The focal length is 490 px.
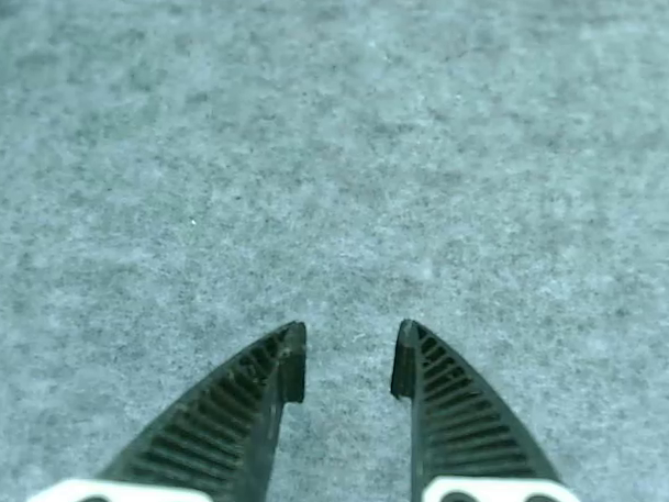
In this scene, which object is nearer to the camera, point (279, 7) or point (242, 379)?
point (242, 379)

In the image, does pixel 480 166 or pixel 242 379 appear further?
pixel 480 166

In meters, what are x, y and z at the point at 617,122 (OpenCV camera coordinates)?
(0.090, -0.041, 0.156)

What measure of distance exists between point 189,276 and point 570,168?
0.122 metres

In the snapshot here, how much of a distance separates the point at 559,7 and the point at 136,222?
0.154 m

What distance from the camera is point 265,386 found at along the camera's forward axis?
102 mm

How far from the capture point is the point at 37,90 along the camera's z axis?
0.532 ft

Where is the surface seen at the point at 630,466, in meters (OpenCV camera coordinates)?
(0.084, 0.061, 0.139)

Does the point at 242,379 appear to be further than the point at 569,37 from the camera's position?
No

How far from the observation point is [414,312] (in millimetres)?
148

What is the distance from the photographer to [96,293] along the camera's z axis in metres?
0.151

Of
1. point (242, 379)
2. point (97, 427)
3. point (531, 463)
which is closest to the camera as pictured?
point (531, 463)

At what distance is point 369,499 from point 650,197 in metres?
0.124

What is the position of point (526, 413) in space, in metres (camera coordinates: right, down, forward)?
(0.056, 0.047, 0.143)

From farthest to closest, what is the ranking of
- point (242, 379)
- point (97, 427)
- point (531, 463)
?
1. point (97, 427)
2. point (242, 379)
3. point (531, 463)

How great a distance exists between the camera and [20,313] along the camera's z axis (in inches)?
5.90

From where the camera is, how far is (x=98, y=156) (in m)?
0.158

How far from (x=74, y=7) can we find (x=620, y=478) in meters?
0.224

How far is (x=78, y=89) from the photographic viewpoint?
0.162m

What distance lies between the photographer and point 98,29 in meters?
0.165

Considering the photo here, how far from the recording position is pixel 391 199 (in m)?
0.154

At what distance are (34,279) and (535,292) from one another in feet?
0.494

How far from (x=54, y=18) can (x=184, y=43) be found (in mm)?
45
